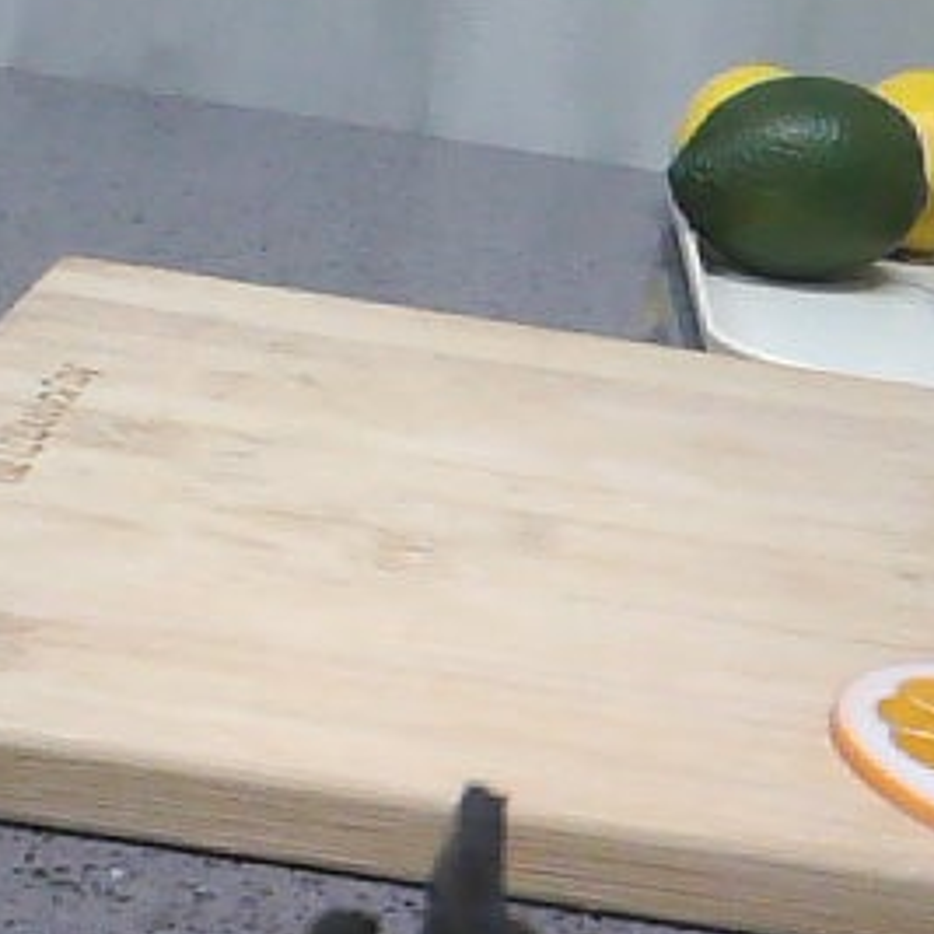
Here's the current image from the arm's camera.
Measure the width of the green fruit from the image. Use centimeters. Answer in JSON.
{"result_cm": 7.2}
